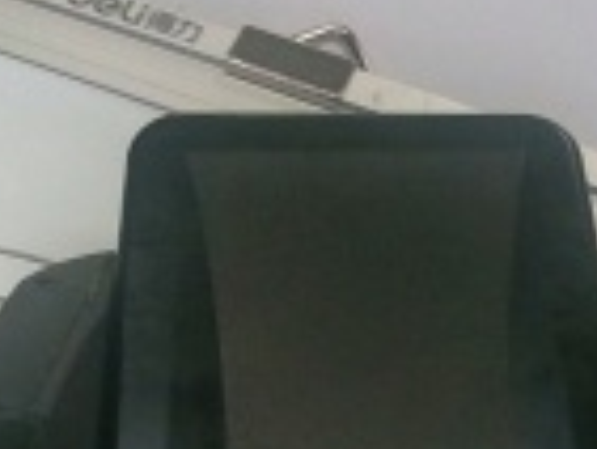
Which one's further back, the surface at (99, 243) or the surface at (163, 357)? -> surface at (99, 243)
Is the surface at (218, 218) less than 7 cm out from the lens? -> no
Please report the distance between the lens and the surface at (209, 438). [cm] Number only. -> 7.4
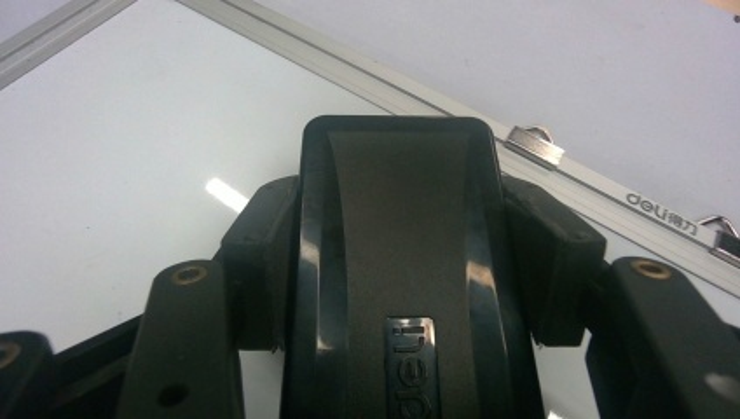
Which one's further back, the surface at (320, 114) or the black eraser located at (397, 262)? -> surface at (320, 114)
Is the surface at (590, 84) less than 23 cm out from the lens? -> yes
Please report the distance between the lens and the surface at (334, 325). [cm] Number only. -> 7.1
